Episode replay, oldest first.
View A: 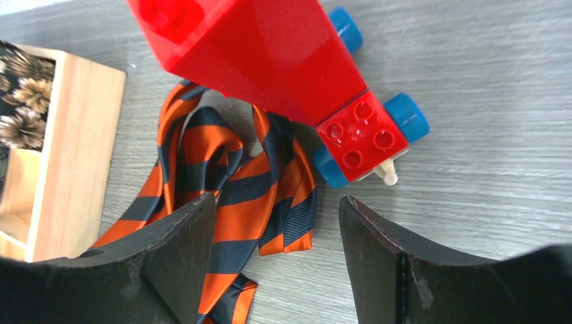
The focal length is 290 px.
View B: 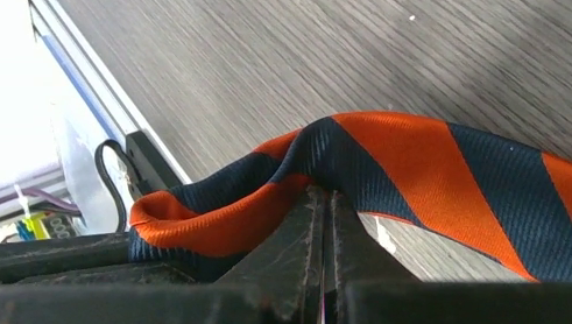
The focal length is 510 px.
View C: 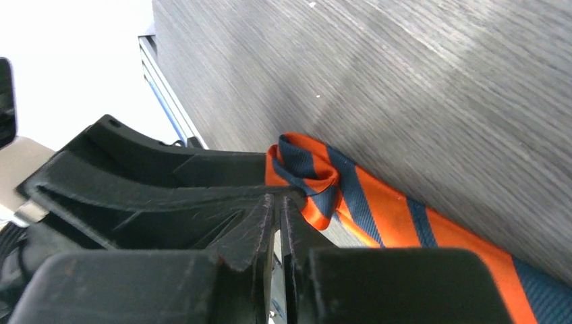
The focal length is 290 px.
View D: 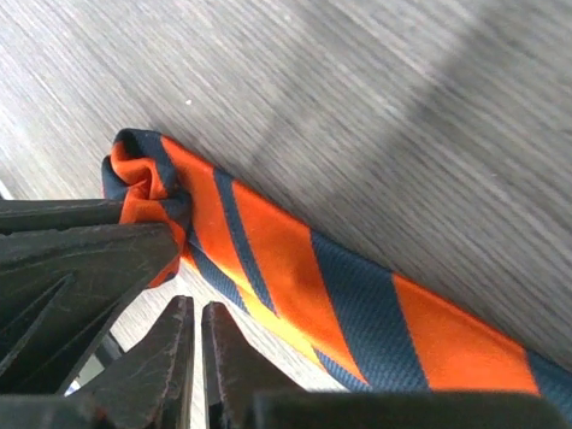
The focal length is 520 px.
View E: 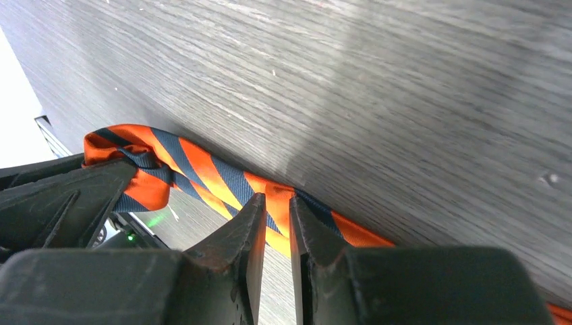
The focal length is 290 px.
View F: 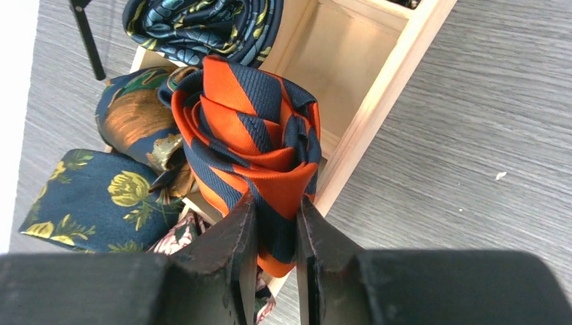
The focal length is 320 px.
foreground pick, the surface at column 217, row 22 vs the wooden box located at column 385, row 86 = wooden box located at column 385, row 86
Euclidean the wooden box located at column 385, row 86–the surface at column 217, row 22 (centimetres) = 10
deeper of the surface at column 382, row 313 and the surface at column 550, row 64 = surface at column 550, row 64
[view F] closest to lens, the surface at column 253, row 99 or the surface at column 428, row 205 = surface at column 253, row 99
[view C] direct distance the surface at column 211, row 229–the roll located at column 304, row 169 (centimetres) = 6
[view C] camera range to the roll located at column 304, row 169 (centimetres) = 17
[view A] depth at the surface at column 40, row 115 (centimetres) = 21
